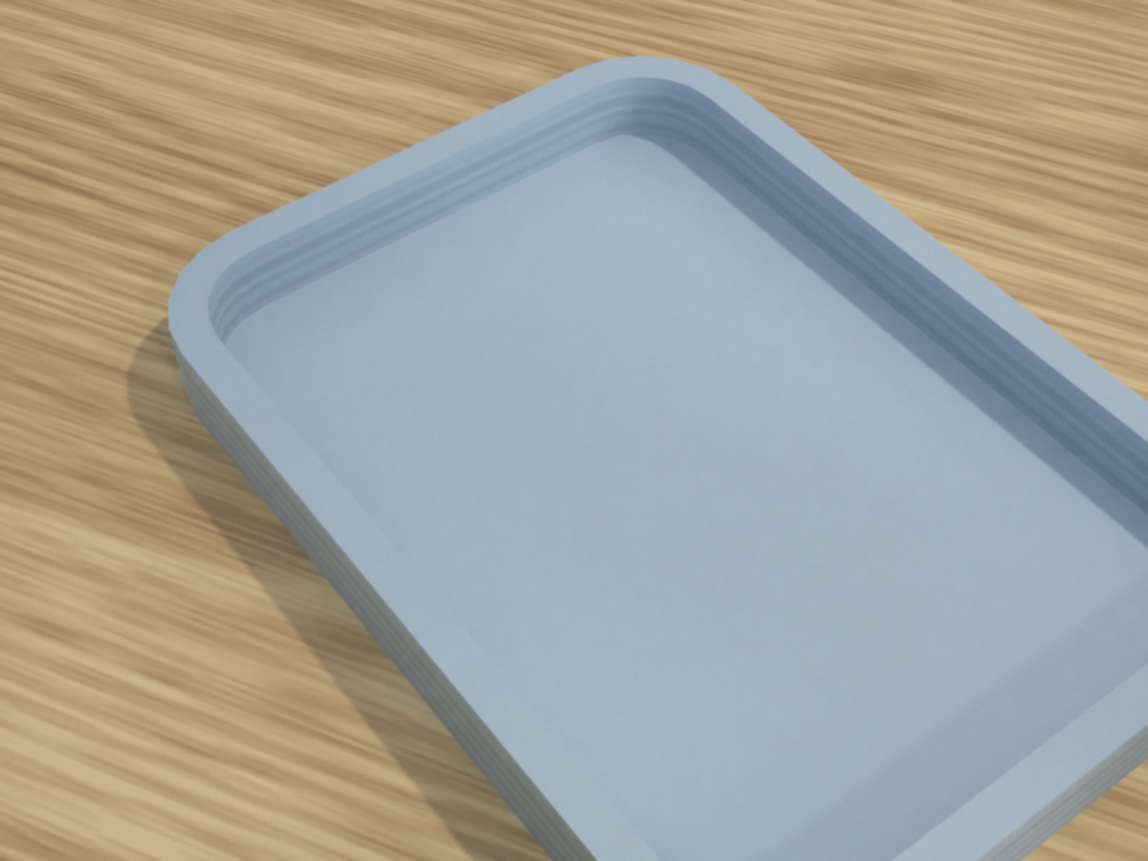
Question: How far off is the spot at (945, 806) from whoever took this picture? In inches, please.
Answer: about 10.3 inches

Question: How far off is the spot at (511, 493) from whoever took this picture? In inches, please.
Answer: about 11.9 inches

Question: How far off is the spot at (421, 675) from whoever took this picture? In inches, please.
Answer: about 10.7 inches

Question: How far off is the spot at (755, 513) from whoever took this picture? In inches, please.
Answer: about 11.8 inches

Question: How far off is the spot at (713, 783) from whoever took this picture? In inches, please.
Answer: about 10.4 inches

